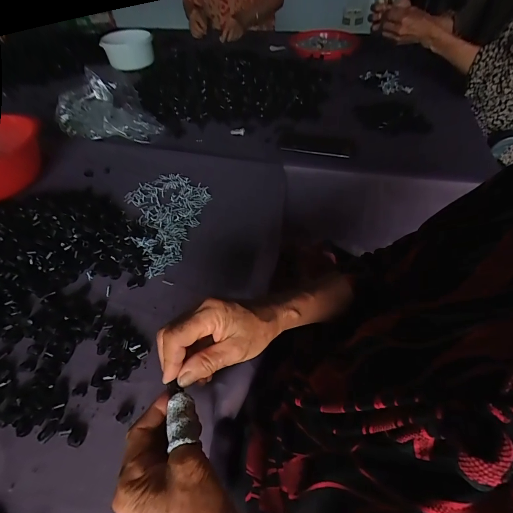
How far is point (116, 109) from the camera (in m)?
0.648
